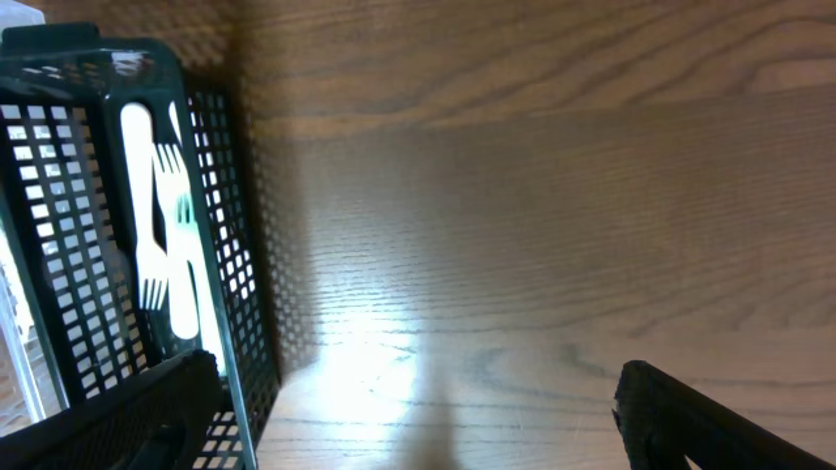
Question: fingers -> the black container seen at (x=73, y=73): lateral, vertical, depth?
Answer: 20.8 cm left, 5.3 cm up, 19.9 cm forward.

